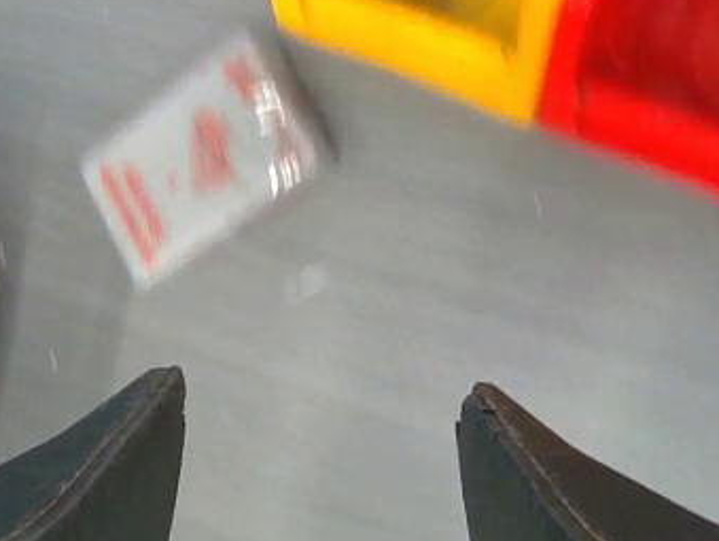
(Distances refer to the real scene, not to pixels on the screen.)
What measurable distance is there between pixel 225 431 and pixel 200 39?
0.194 m

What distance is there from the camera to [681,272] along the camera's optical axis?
338mm

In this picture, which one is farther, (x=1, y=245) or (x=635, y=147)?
(x=1, y=245)

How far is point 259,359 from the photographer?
0.406 m

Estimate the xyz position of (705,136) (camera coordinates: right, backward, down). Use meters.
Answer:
(0.119, -0.290, -0.046)

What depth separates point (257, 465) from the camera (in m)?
0.410

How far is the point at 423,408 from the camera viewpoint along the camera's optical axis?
0.378 m

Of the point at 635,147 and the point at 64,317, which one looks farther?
the point at 64,317

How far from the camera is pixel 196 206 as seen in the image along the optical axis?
1.252 feet

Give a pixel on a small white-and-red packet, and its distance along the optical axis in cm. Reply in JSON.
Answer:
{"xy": [208, 160], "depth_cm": 37.8}

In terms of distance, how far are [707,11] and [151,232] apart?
0.256 metres

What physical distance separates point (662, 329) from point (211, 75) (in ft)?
0.733

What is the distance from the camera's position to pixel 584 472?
9.8 centimetres

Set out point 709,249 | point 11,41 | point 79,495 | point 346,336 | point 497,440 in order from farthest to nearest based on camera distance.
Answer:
point 11,41 > point 346,336 > point 709,249 > point 497,440 > point 79,495

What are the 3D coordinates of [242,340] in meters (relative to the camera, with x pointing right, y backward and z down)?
(-0.058, -0.408, 0.035)

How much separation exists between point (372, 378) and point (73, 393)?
17.4cm

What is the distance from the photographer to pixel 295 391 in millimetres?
400

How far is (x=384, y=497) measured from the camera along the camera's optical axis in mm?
388
